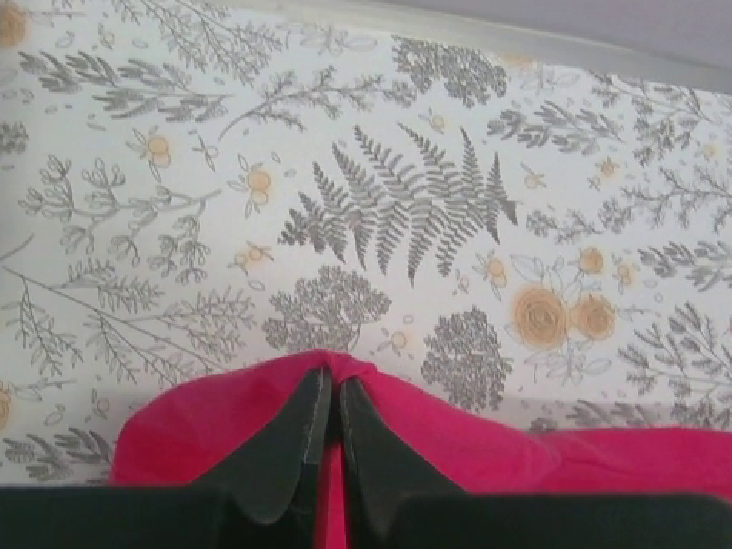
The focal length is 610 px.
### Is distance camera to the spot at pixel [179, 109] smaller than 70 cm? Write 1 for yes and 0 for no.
1

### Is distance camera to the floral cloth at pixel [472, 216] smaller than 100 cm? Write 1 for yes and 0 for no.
1

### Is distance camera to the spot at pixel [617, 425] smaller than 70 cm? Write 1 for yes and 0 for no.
1

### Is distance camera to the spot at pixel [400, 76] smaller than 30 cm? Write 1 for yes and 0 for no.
0

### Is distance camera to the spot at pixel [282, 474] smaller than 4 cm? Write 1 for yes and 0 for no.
0

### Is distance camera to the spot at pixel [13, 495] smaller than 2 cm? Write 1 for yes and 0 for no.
0

